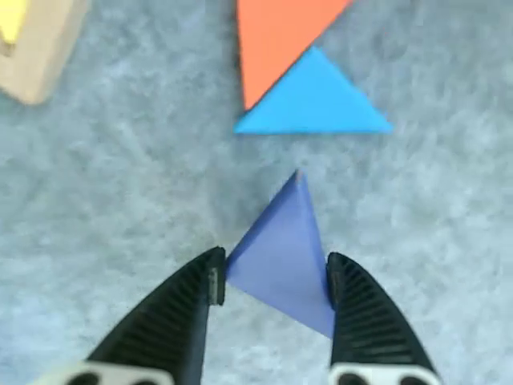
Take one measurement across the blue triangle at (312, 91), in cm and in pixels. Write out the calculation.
True size ≈ 2.4 cm
Edges: (311, 47), (313, 132)
Apparent size = √((313 − 311)² + (132 − 47)²) = 85 px
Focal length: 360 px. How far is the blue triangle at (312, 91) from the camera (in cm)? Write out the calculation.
Depth = focal length × true size / apparent size = 360 × 2.4 / 85 = 10.2 cm
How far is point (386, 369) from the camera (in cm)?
7.4
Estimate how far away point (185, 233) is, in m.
0.142
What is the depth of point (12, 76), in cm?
10.7
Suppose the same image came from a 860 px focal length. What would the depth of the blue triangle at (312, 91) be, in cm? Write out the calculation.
Depth = focal length × true size / apparent size = 860 × 2.4 / 85 = 24.3 cm
